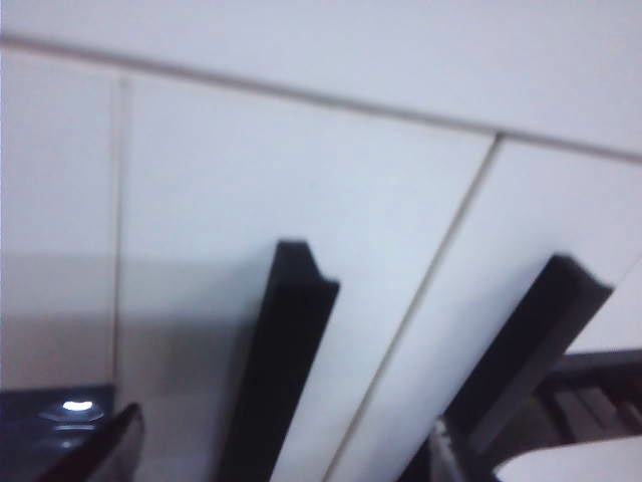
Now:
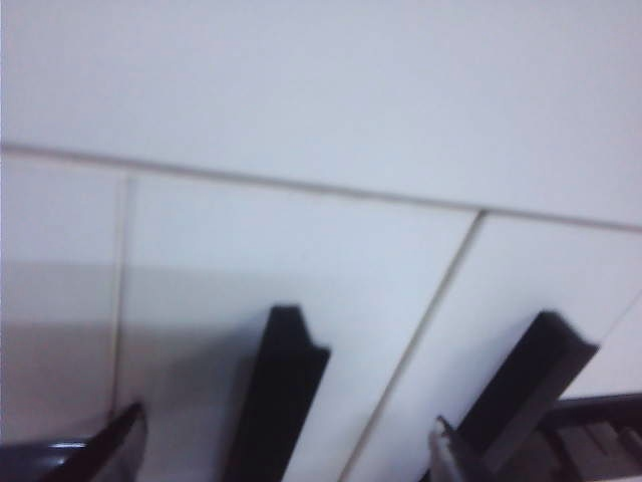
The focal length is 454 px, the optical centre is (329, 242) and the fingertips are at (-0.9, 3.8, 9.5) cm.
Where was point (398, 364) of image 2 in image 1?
[405, 315]
